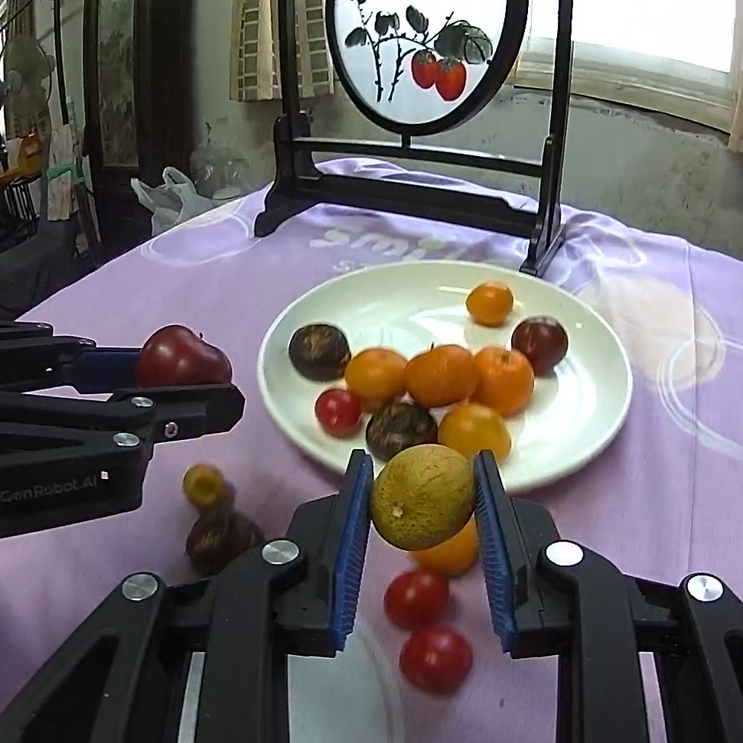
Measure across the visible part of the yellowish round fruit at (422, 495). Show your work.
Real size ≈ 2.6 cm
Edge pixels: (422, 444), (422, 551)
Size in the image = 551 − 444 = 107 px
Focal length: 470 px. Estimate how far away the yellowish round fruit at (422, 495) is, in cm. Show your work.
Distance = focal length × real size ÷ size in the image = 470 × 2.6 ÷ 107 = 11.4 cm
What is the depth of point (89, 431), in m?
0.092
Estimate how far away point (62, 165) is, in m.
1.335
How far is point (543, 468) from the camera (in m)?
0.254
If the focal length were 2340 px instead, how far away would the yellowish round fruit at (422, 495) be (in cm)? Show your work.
Distance = focal length × real size ÷ size in the image = 2340 × 2.6 ÷ 107 = 56.9 cm
